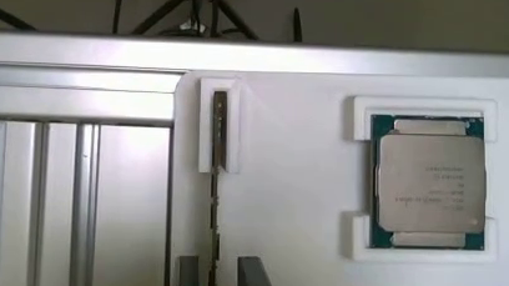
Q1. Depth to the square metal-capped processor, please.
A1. Roughly 0.19 m

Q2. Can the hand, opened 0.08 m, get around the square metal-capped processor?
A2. Yes

